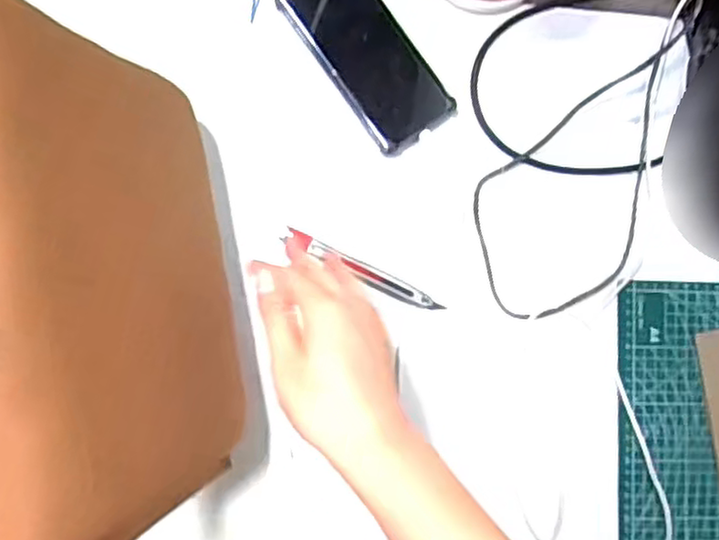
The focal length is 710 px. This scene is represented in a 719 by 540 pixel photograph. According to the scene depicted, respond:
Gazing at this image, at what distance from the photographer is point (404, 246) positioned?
61.4 cm

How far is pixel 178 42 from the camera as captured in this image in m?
0.58

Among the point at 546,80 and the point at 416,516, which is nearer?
the point at 416,516

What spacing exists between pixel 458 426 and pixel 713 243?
333 millimetres

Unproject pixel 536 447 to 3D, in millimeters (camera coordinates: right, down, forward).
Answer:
(156, 156, 621)

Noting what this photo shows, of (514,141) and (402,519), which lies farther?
(514,141)

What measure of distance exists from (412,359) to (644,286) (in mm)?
223

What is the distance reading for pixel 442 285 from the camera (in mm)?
612

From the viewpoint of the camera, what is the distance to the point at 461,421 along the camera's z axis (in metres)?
0.61

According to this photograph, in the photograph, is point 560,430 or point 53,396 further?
point 560,430

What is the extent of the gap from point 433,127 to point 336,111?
87mm

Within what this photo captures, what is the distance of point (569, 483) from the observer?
624mm

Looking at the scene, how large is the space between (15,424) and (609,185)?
504mm

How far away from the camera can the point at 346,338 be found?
1.316 feet

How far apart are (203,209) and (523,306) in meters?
0.29

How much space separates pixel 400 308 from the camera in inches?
23.80

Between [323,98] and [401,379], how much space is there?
25.1 centimetres

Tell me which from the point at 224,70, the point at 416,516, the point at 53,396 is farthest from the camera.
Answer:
the point at 224,70

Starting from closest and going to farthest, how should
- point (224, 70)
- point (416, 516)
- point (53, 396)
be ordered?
point (53, 396), point (416, 516), point (224, 70)

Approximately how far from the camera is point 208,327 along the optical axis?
463 mm

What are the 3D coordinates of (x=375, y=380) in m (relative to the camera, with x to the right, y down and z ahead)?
(0.009, 0.063, 0.400)

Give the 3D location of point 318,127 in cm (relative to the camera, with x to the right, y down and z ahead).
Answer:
(-3.5, -12.3, 60.8)

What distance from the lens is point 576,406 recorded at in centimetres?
63.1
